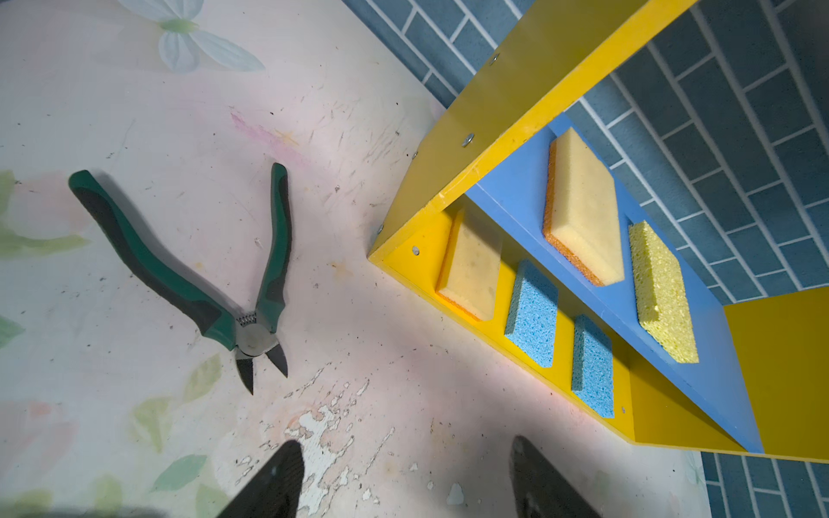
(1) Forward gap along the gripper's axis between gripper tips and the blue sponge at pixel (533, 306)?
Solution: 26.8 centimeters.
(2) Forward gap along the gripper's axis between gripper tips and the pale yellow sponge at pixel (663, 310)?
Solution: 16.0 centimeters.
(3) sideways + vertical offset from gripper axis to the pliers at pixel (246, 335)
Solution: 11.1 centimeters to the left, 3.8 centimeters down.
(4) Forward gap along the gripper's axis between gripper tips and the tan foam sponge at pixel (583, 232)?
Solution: 13.5 centimeters.
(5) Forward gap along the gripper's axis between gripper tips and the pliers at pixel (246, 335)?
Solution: 11.2 centimeters.
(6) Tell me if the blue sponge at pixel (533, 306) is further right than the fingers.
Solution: Yes.
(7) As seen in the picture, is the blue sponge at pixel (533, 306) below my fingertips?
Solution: No.
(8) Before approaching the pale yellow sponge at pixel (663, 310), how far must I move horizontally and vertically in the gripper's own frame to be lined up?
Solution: 23.8 centimeters to the right, 5.0 centimeters down.
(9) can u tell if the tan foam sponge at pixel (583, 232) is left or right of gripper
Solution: Right.
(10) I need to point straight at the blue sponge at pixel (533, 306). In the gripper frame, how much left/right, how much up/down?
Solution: 17.8 centimeters to the right, 11.2 centimeters down.
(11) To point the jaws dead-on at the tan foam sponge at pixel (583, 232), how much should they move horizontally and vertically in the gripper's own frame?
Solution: 13.0 centimeters to the right, 2.5 centimeters up.
